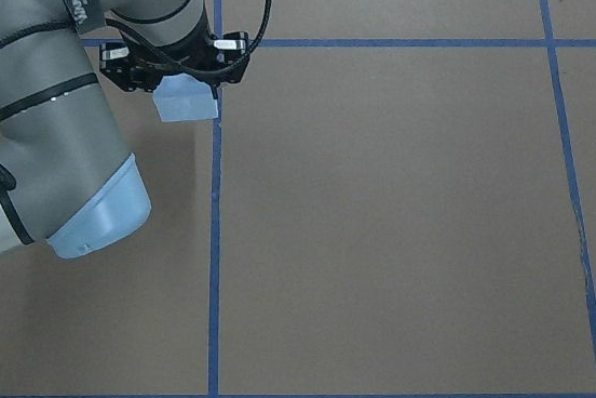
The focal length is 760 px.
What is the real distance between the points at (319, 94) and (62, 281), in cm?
35.5
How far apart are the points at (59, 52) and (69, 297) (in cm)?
37.7
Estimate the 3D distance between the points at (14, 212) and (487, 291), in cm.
52.7
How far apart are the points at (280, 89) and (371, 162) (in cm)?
13.5
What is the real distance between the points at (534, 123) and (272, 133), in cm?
30.1
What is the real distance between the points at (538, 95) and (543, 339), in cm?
27.7
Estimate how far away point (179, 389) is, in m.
0.762
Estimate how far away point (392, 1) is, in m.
0.924
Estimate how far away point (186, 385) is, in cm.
76.3
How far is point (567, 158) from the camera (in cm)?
85.2
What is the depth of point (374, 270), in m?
0.803
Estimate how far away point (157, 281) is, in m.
0.797
